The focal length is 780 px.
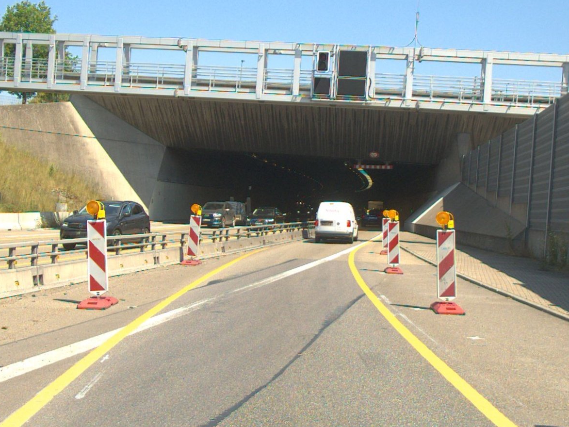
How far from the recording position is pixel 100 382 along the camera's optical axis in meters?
6.75

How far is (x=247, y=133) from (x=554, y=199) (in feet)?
117

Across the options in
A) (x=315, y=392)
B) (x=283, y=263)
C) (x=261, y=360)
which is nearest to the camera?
(x=315, y=392)

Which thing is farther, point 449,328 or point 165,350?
point 449,328

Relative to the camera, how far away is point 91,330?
30.7ft

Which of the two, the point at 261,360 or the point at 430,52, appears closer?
the point at 261,360

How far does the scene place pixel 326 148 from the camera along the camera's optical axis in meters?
60.6

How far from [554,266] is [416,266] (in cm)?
443

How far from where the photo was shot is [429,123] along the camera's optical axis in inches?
2246

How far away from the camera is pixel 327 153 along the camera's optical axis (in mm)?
61277

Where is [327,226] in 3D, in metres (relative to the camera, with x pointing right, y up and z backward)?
(1.92, -0.56, -35.34)

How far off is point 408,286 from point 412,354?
7635 mm

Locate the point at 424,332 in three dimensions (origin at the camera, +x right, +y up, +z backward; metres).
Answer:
(1.78, -1.45, -10.14)

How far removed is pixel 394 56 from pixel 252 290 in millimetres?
26752

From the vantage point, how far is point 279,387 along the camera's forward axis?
676cm

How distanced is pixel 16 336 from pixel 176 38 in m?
31.5

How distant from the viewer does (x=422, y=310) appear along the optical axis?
1231cm

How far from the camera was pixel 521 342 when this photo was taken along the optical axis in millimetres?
9432

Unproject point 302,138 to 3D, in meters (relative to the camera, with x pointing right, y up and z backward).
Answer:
(1.34, 5.48, -60.01)

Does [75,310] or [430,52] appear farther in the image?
[430,52]

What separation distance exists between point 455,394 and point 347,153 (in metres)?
54.5

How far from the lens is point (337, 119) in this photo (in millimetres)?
57858

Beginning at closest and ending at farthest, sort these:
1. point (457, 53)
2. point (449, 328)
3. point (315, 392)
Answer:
point (315, 392) → point (449, 328) → point (457, 53)
